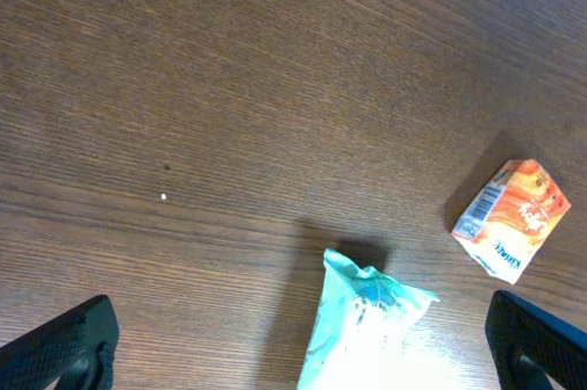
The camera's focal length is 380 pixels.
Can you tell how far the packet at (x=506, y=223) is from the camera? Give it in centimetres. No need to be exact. 26 cm.
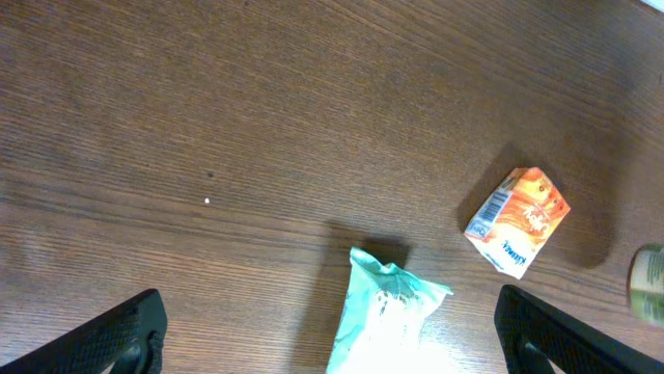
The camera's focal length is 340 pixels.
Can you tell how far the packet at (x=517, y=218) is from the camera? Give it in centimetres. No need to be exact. 26 cm.
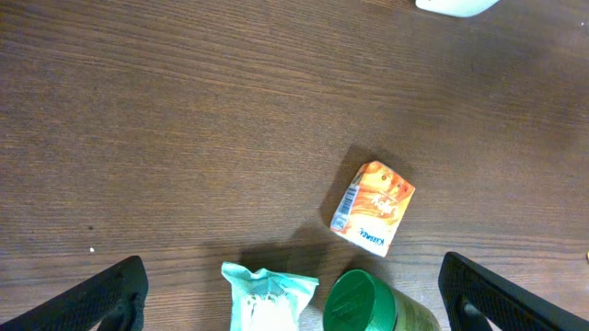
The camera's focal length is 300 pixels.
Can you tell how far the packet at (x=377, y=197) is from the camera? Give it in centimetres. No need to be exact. 27 cm.
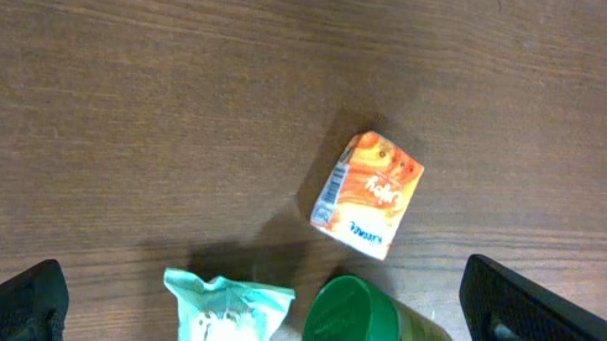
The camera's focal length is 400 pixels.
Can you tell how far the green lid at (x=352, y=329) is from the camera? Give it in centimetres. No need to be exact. 24 cm.
